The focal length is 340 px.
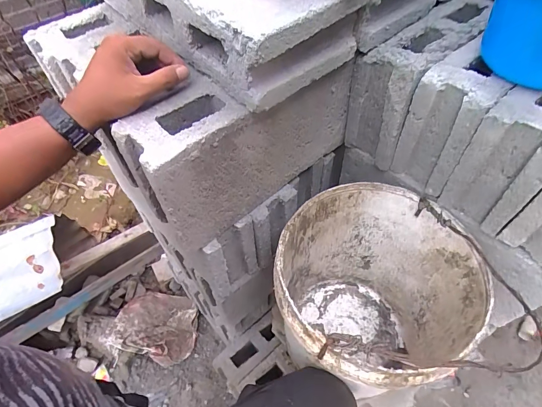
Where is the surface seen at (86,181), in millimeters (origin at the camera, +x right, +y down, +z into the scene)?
(-801, -92, 1465)

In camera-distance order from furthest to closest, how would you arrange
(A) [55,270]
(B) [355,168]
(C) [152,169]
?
(A) [55,270] → (B) [355,168] → (C) [152,169]

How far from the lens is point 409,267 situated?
0.676 metres

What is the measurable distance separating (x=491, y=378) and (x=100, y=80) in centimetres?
146.6

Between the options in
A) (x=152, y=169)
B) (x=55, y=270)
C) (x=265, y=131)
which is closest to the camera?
(x=152, y=169)

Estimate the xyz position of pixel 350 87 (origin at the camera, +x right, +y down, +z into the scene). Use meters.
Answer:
(0.123, -0.178, 0.531)

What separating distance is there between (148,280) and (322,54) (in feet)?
4.258

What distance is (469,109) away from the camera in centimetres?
41.6

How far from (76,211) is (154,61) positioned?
1.209 m

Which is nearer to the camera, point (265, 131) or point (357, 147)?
point (265, 131)

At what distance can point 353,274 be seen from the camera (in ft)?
2.657

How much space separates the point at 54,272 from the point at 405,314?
0.870 metres

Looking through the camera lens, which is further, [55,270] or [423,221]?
[55,270]

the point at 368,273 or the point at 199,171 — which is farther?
the point at 368,273

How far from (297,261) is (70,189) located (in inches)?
46.52

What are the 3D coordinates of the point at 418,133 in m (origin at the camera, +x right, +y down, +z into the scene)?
(0.216, -0.102, 0.504)

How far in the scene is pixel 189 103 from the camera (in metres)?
0.424

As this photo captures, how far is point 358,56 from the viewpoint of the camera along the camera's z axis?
48.1 cm

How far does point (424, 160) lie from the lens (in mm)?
534

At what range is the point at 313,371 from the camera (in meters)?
0.519

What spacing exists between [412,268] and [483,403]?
88.4 cm

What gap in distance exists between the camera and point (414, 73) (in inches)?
17.59

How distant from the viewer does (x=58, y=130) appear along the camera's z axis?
37.9 centimetres
